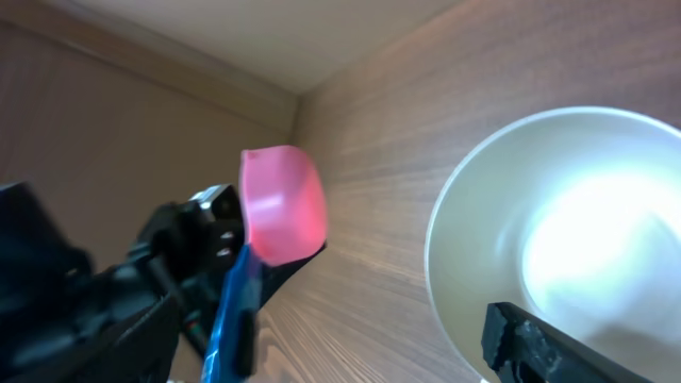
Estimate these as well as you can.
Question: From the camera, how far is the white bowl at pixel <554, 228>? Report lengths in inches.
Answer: Depth: 9.9 inches.

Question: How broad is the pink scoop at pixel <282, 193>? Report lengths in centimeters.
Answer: It measures about 4.6 centimeters.

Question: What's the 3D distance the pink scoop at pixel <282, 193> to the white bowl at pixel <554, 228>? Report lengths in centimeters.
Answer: My estimate is 20.2 centimeters.

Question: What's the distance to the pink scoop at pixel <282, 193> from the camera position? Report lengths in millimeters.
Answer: It's 185 millimeters away.

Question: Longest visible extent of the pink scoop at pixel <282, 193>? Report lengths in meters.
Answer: Roughly 0.067 meters.

